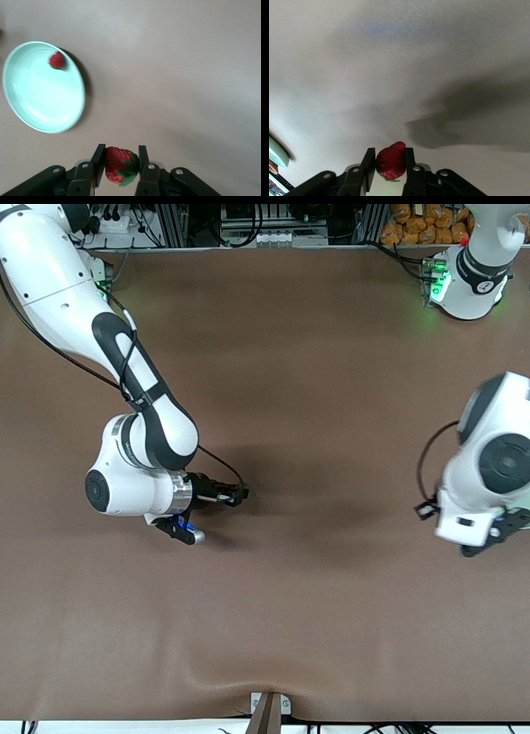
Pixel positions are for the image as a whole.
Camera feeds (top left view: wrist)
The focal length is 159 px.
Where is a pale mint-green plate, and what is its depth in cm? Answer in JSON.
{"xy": [36, 106], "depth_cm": 37.5}
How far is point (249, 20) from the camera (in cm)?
25.5
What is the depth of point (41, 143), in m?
0.41
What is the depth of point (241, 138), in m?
0.30
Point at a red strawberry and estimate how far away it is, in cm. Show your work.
Pixel: (117, 164)
Edge pixels: (120, 186), (123, 149)
Size in the image = sqrt((123 - 120)^2 + (186 - 149)^2) = 37 px
Real size ≈ 3.1 cm
Distance = focal length * real size / size in the image = 159 * 3.1 / 37 = 13.3 cm
